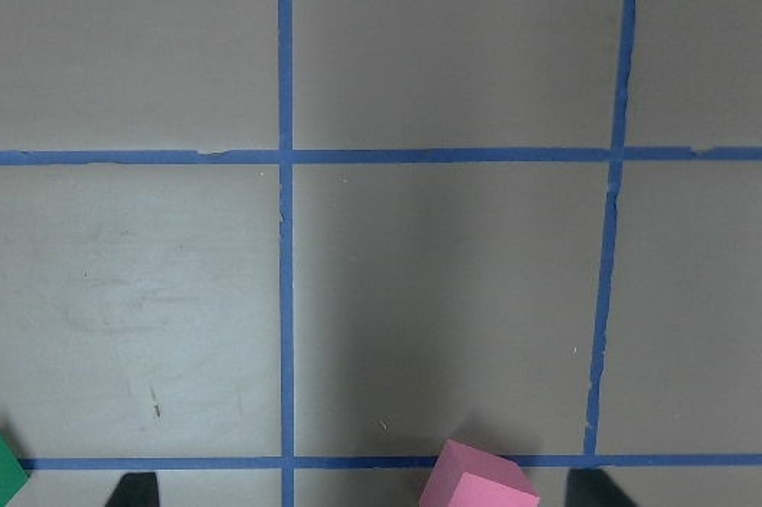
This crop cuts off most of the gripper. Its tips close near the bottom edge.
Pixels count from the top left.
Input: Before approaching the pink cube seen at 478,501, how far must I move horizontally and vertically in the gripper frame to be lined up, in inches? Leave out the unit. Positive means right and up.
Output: 3.9, -5.9
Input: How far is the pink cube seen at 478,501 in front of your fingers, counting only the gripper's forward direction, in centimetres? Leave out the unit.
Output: 28.8
